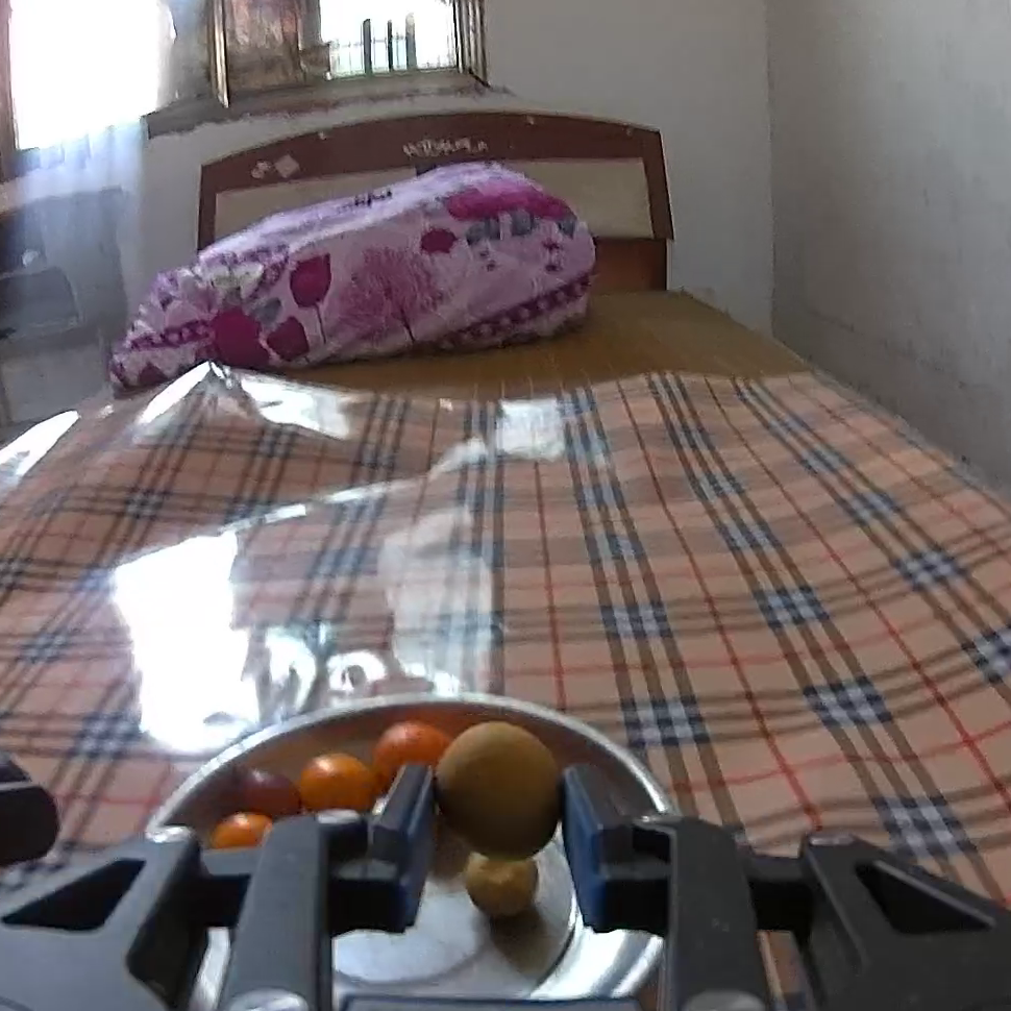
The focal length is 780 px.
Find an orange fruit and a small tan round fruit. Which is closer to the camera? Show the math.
Orange fruit: at (335, 782), depth ≈ 31.5 cm
Small tan round fruit: at (496, 777), depth ≈ 13.1 cm
Comparison: 13.1 < 31.5
Closer to the camera: small tan round fruit
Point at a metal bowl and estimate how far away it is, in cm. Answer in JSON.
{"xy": [543, 956], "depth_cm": 25.7}
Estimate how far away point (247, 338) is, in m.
1.122
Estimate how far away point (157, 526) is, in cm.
61.8
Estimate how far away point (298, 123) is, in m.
1.749
